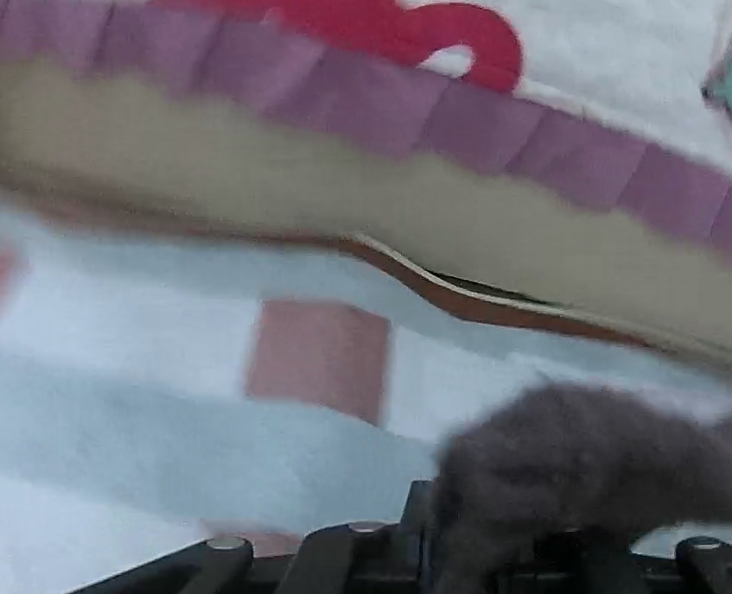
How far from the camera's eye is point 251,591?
0.279 ft

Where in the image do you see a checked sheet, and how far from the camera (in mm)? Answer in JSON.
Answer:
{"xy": [105, 419], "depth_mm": 251}

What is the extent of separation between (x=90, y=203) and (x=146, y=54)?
9.3 centimetres

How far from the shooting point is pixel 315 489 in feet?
0.827

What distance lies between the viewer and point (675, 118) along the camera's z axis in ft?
1.007

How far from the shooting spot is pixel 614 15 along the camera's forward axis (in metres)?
0.280

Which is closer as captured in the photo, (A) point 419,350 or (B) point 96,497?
(B) point 96,497

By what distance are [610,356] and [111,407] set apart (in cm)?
28.6

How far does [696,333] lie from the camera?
394mm

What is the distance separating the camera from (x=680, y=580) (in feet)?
0.260

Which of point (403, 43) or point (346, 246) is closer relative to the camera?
point (403, 43)

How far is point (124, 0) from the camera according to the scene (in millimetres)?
289

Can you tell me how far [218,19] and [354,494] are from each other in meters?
0.233

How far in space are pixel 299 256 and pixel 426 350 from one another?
0.086 meters

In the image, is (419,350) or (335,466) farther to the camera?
(419,350)

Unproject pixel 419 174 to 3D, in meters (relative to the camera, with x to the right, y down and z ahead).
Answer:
(0.028, -0.067, 0.347)

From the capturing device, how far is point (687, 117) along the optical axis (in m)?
0.305

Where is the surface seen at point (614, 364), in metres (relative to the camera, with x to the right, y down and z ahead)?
(0.151, 0.040, 0.372)
